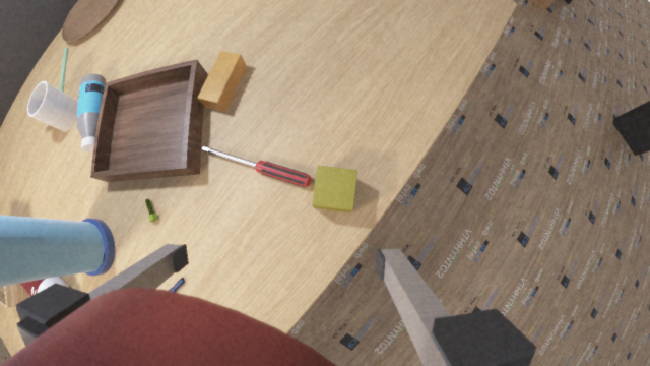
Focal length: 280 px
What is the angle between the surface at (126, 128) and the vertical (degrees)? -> 90
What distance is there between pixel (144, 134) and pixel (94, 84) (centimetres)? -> 14.6
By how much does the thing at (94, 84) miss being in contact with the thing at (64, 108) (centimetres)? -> 3.5
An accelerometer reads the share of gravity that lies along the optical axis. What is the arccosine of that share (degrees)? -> 9
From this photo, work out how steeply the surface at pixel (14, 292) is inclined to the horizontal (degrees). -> 90
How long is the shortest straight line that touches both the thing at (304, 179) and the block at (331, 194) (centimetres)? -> 0.7
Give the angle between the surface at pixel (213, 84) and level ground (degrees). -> 0
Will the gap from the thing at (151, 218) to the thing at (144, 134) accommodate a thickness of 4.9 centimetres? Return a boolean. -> false
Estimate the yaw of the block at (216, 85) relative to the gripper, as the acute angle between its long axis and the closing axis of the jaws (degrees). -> 72
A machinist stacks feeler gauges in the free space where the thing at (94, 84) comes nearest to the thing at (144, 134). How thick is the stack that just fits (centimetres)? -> 0.9
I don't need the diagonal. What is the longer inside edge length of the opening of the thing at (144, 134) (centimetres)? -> 16.0
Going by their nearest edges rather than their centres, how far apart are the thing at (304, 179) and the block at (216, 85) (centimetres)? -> 5.4
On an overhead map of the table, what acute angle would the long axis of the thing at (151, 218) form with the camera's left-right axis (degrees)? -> 63
